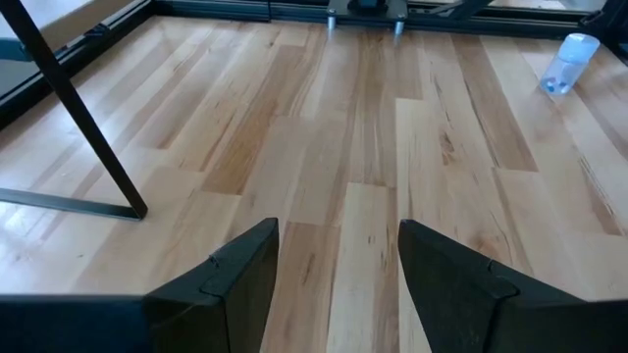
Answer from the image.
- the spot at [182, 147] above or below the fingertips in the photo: above
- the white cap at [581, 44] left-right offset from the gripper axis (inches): right 11.0
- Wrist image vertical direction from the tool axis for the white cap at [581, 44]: up
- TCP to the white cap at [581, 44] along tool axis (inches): 11.0
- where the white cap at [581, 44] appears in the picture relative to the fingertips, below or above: above
